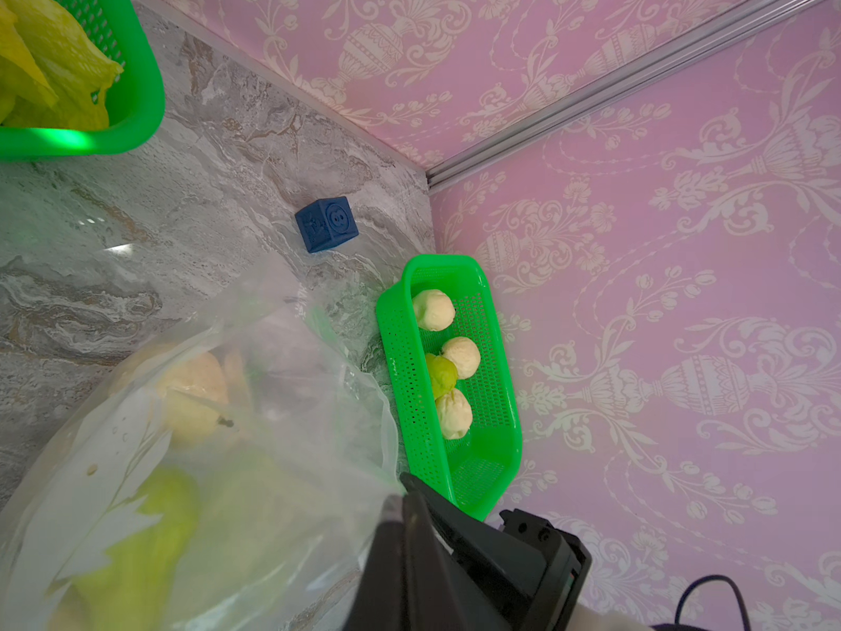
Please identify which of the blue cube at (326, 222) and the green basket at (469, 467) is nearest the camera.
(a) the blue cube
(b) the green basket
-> a
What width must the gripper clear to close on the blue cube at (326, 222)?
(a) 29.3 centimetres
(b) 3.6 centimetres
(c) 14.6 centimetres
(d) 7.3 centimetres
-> d
